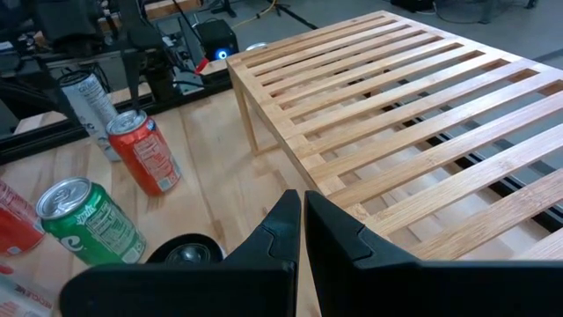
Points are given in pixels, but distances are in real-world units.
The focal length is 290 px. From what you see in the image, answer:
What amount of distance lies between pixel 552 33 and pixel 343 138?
3185 mm

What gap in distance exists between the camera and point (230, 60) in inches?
14.73

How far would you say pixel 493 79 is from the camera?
258mm

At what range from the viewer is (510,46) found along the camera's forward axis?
227.2 cm

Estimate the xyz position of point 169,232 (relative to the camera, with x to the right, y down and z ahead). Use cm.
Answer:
(-15.2, 10.6, 39.1)

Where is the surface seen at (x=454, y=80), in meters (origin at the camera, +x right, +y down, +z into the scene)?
(0.168, -0.072, 0.272)

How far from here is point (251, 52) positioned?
0.383 metres

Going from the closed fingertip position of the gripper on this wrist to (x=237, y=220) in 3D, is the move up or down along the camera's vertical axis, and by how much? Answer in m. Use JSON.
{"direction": "down", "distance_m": 0.070}

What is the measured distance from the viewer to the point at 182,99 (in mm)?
644

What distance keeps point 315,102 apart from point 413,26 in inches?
8.02

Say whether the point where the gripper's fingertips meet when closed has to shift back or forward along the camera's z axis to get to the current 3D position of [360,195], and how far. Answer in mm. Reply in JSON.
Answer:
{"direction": "forward", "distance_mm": 78}

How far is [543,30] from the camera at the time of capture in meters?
2.384

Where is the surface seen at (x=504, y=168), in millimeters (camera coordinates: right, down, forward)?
(147, 8, 185)

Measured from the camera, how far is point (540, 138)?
19.9cm

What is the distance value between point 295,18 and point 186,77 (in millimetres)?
3252

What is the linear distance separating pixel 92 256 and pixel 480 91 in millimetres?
427

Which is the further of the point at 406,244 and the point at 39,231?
the point at 39,231

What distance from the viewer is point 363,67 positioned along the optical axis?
1.007 ft

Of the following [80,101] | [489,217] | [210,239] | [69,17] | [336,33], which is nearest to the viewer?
[489,217]

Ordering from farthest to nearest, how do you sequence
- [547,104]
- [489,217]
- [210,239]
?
[547,104] → [210,239] → [489,217]

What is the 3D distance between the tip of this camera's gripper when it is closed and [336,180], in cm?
9.6

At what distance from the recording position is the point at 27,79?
32.7cm

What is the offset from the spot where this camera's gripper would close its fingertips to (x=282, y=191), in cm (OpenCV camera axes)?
(-0.6, 3.3, 30.7)

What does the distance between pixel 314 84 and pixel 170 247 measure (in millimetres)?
202

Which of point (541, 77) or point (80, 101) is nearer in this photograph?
point (541, 77)

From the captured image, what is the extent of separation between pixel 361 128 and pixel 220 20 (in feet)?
7.734

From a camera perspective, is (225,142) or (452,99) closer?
(452,99)
